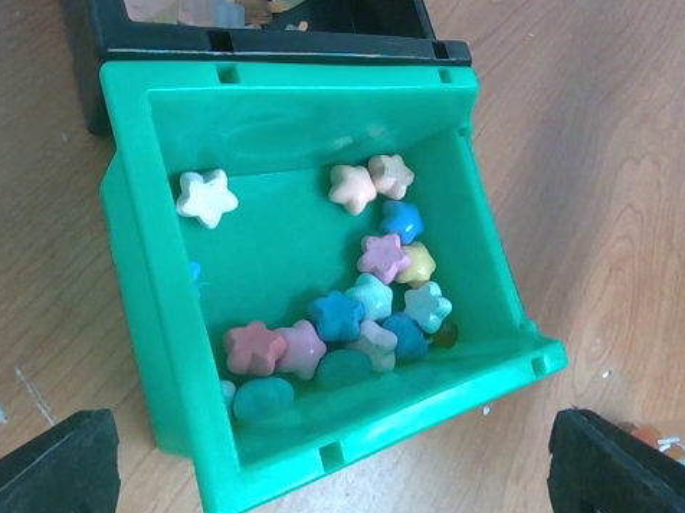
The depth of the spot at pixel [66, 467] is 7.6 cm.
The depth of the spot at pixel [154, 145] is 14.5 cm.
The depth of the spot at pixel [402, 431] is 16.5 cm.
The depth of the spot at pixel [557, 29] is 40.8 cm.
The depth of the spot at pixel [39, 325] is 19.1 cm.
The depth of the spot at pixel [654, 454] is 7.5 cm.
